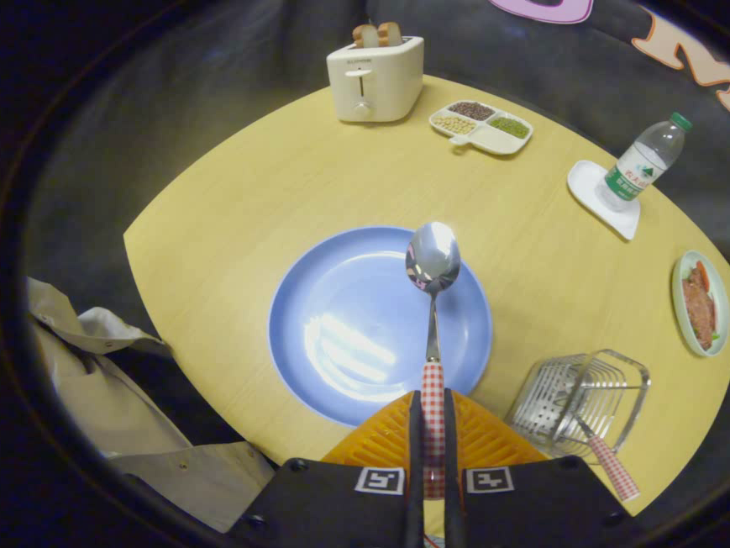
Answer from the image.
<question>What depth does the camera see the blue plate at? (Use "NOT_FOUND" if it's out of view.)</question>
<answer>~0.279 m</answer>
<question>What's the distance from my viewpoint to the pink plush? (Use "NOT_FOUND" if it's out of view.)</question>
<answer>NOT_FOUND</answer>
